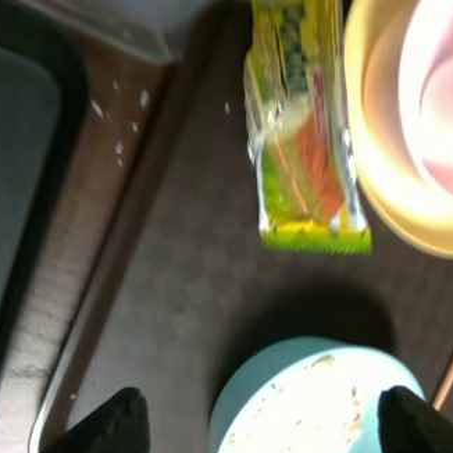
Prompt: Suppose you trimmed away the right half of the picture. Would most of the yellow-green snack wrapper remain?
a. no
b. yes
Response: a. no

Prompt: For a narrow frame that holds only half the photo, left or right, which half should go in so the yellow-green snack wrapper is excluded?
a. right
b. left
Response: b. left

